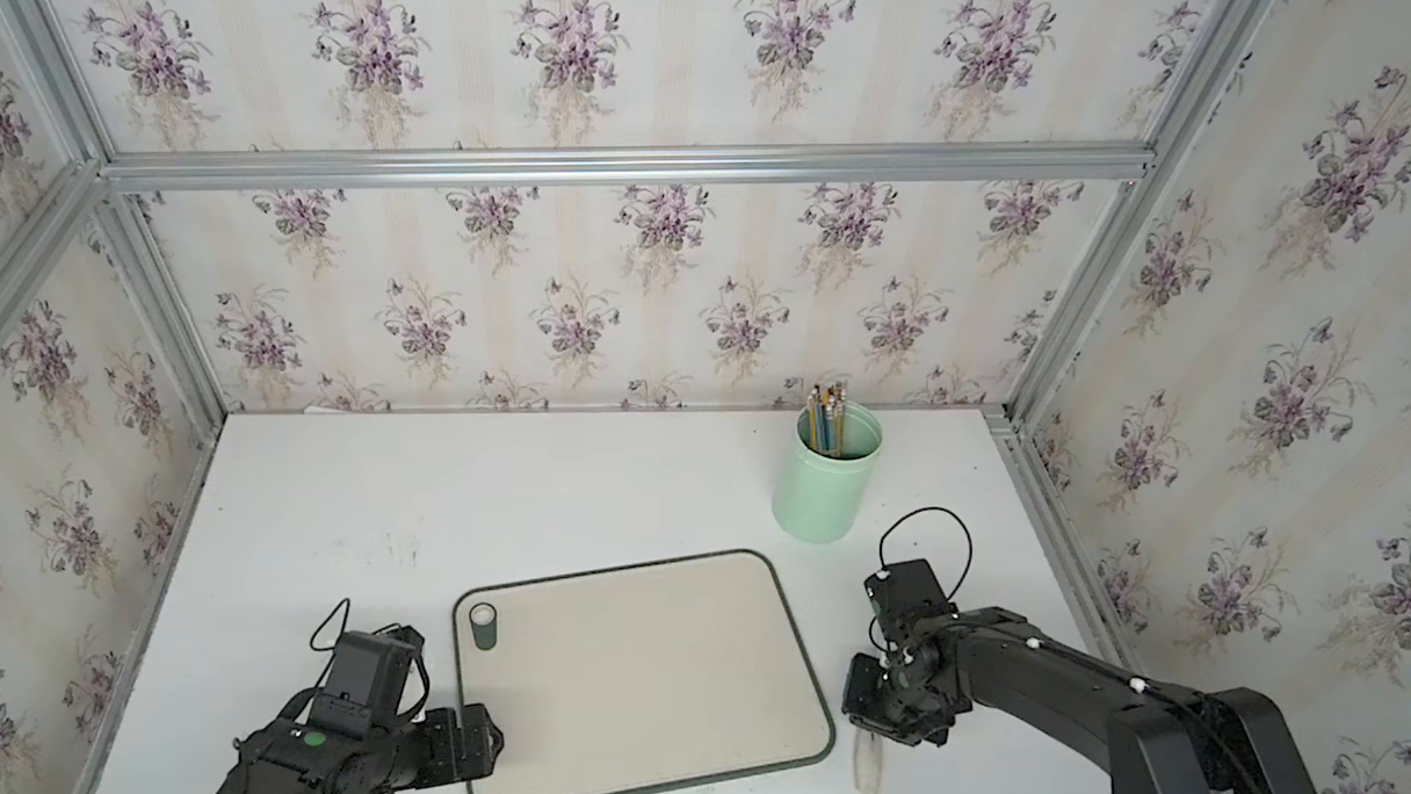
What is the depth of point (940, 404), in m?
1.286
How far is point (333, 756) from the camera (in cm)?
60.4
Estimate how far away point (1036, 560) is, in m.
1.079
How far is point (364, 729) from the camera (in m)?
0.658
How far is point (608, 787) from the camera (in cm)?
87.5
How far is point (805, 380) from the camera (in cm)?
124.9
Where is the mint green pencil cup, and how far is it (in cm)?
(822, 489), 102.8 cm
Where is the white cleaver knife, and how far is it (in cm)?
(866, 741), 89.9 cm
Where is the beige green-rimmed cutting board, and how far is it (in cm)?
(649, 675), 96.6 cm
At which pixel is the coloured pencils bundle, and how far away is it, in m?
(825, 406), 0.993 m
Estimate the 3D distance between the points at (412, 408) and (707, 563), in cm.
50.8
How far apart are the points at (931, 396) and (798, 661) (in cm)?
52.6
